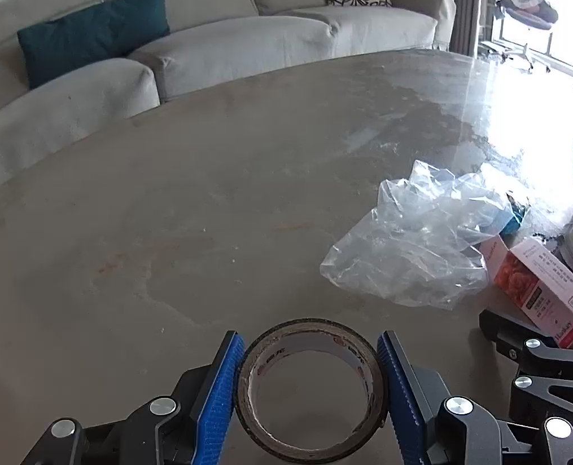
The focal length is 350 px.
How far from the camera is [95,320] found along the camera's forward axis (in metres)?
0.198

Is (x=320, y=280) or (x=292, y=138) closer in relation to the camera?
(x=320, y=280)

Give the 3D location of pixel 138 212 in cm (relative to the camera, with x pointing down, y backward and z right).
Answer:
(-1.8, -28.2, -12.9)

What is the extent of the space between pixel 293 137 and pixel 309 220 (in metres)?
0.140

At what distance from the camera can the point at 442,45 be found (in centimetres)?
166.5

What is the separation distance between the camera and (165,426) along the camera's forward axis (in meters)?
0.066

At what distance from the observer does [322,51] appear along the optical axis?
126.0 centimetres

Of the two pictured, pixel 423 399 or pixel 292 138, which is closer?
pixel 423 399

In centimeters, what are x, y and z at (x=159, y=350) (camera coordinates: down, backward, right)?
(6.6, -18.0, -7.3)

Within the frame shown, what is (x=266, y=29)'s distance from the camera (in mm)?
1151

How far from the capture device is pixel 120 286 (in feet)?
0.720

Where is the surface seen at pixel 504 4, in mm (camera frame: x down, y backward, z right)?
(-2165, -2204, 1947)

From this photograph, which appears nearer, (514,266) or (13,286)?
(514,266)

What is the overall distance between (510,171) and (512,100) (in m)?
0.273

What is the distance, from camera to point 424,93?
45.5 centimetres

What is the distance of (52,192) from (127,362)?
27.0 cm

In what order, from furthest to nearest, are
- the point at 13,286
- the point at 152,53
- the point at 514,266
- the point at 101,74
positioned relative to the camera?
the point at 152,53
the point at 101,74
the point at 13,286
the point at 514,266

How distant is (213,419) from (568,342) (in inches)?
7.75

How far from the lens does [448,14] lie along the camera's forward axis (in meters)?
1.542

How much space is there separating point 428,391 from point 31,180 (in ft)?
1.627

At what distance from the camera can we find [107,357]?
0.177m

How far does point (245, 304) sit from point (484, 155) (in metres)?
0.287

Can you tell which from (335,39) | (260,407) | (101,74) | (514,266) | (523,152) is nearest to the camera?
(260,407)
